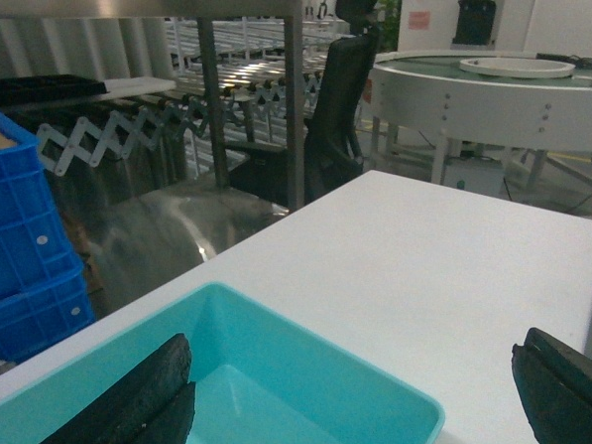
Query: Tell the distance of the fingers tips to the blue box at (323, 369). (Unit: centimeters)
Result: 23.0 centimeters away.
